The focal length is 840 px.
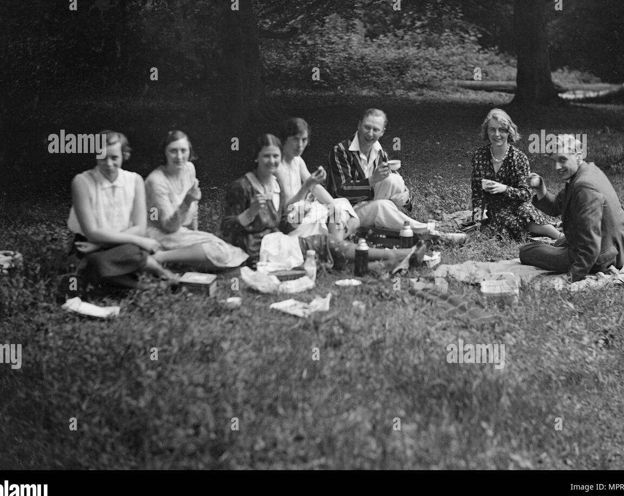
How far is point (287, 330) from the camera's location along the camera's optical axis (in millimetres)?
5839

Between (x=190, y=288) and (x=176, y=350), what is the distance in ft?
2.34

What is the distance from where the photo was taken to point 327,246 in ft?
21.8

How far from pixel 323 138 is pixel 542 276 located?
2114mm

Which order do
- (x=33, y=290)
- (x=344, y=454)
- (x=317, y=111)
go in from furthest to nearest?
(x=317, y=111) → (x=33, y=290) → (x=344, y=454)

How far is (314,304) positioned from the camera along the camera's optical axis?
617 cm

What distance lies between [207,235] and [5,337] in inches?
62.0

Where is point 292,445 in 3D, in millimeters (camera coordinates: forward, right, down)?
(5048, -117, 1186)

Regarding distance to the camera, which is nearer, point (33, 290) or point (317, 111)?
point (33, 290)

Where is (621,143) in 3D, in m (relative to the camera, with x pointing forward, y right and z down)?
(8.27, 3.06, -1.04)

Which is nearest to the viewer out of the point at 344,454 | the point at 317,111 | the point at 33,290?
the point at 344,454

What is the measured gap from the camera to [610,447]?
562 cm

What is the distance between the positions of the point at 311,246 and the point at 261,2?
84.0 inches

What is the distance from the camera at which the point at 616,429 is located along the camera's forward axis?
5.75 m

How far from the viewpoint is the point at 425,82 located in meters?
7.75

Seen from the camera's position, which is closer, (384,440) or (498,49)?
(384,440)

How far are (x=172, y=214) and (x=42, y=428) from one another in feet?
5.60

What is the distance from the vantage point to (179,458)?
16.5 ft

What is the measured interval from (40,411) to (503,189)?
169 inches

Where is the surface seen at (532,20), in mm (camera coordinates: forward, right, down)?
(8014, 2118, -2185)

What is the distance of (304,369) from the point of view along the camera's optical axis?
18.0 ft

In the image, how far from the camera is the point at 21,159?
263 inches
